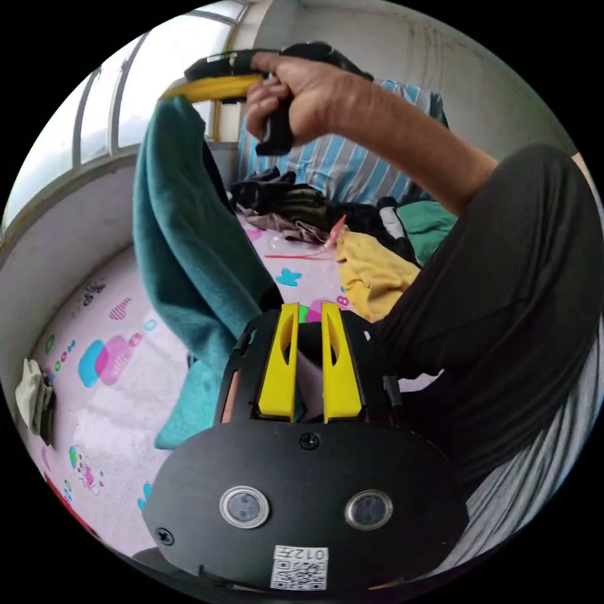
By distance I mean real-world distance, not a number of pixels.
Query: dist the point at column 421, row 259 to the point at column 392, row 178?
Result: around 566 mm
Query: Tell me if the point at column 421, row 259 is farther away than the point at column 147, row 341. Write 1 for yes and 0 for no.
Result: 1
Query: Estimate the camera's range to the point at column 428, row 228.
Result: around 722 mm
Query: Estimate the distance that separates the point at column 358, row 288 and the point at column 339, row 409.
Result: around 555 mm
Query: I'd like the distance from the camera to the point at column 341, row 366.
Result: around 79 mm
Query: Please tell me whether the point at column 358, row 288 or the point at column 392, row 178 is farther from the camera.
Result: the point at column 392, row 178
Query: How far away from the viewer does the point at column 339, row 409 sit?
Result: around 63 mm
